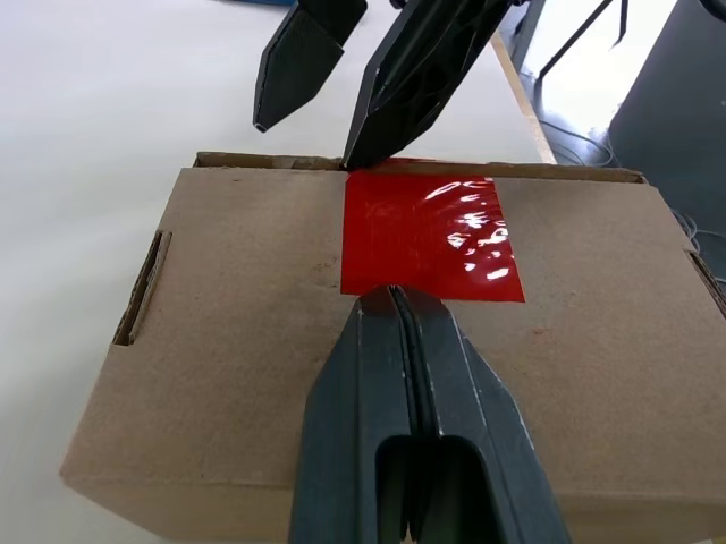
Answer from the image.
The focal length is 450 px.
**Please compare the surface at (x=413, y=366) and the surface at (x=365, y=263) and say which is nearer to the camera. Tell me briefly.**
The surface at (x=413, y=366) sits closer.

**Please tell me the depth of the surface at (x=469, y=291) as seen from the camera. In m, please. Tell me briefly.**
0.108 m from the camera.

**Any idea how far the surface at (x=413, y=366) is from the surface at (x=112, y=428) in m? Tell me briefly.**
About 0.058 m, straight-line.

**Which one is farther, camera-wise: the surface at (x=112, y=428) or the surface at (x=420, y=409)? Tell me briefly.**
The surface at (x=112, y=428) is deeper.

